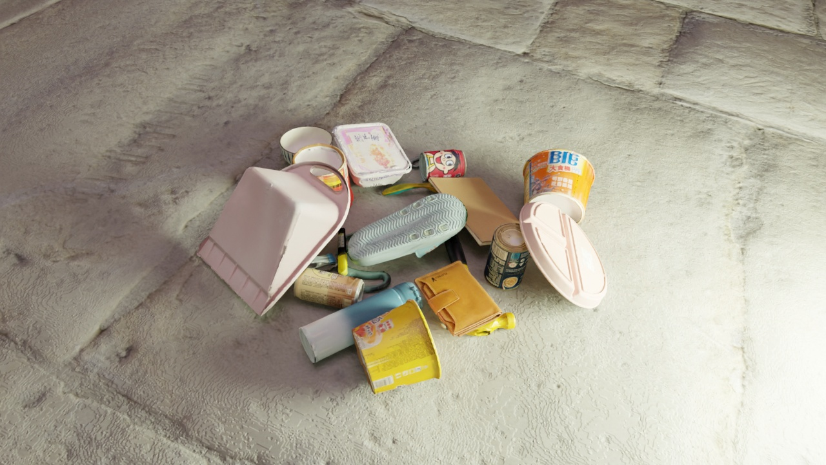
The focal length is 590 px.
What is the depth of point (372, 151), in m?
1.275
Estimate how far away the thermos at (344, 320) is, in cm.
101.7
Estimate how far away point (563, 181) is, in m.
1.175
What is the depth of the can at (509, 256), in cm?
111.2
